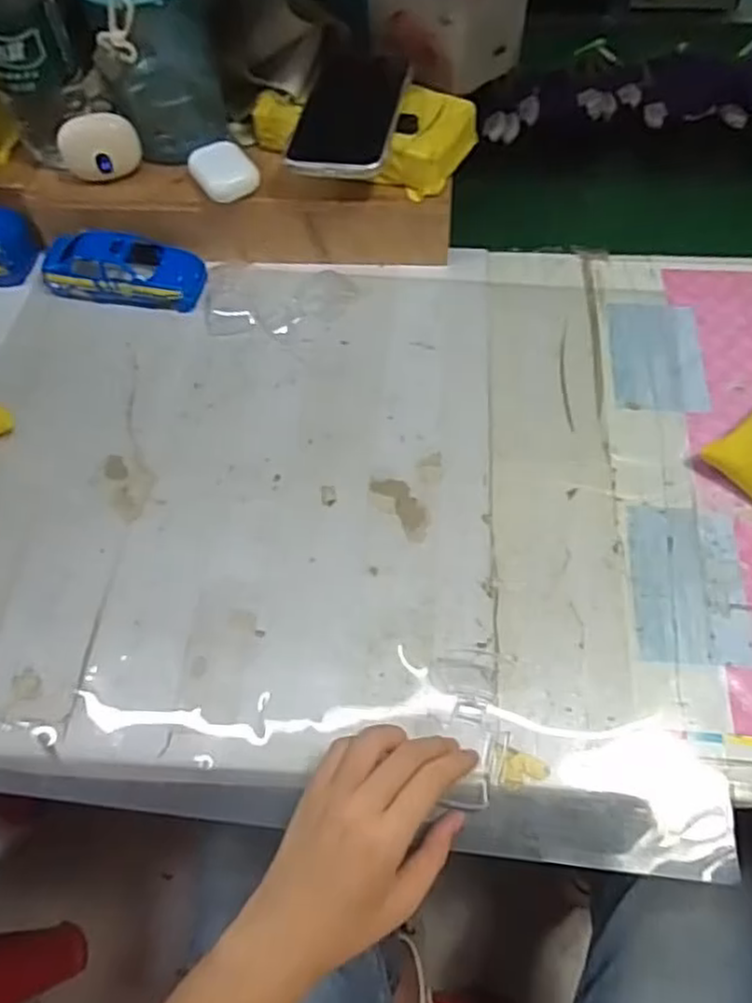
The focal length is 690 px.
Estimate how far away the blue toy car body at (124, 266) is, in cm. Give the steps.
Edge pixels: (43, 258), (207, 283)
Physical span: about 13.6 cm
Apparent span = sqrt((207 - 43)^2 + (283 - 258)^2) = 166 px
Distance from the camera = focal length * physical span / apparent span = 690 * 13.6 / 166 = 56.5 cm
